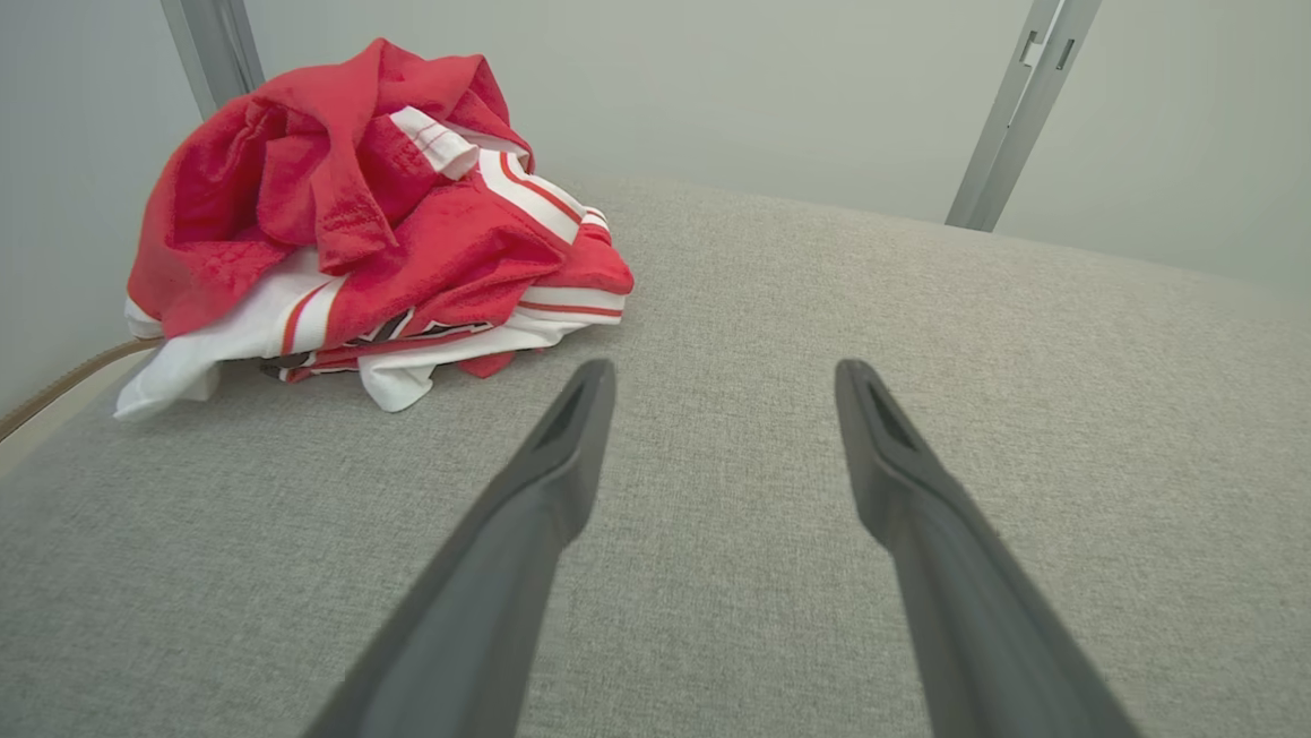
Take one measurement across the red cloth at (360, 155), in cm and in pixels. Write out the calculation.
True size ≈ 19.6 cm
Opposite edges: (139, 244), (503, 99)
Apparent size = √((503 − 139)² + (244 − 99)²) = 392 px
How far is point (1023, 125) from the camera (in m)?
0.70
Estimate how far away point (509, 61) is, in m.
0.69
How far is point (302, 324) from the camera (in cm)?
20.7
